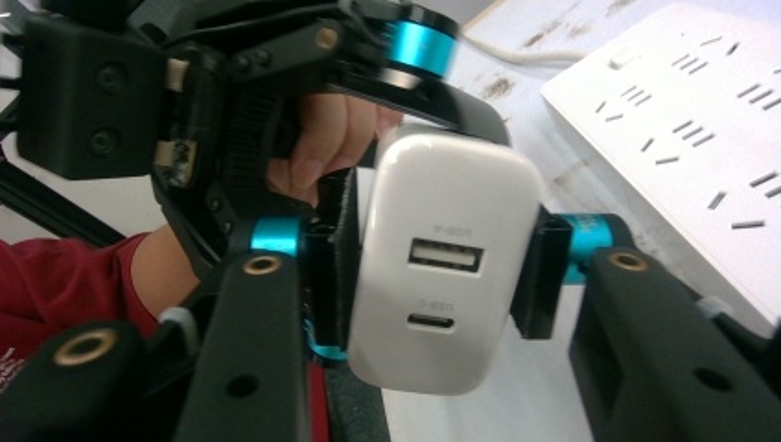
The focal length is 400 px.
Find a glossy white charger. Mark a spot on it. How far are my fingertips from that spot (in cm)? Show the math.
Where the fingertips would meet: pixel (421, 244), depth: about 11.2 cm
Glossy white charger: pixel (439, 277), depth: about 8.4 cm
Ahead = object depth - fingertip depth = 8.4 - 11.2 = -2.8 cm
Right of the fingertips: about 0.1 cm
Down from the fingertips: about 0.5 cm
Straight-line distance = sqrt(ahead^2 + right^2 + down^2) = sqrt((-2.8)^2 + 0.1^2 + 0.5^2) = 2.8 cm
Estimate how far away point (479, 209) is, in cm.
8.0
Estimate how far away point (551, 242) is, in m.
0.084
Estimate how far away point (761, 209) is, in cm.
12.8
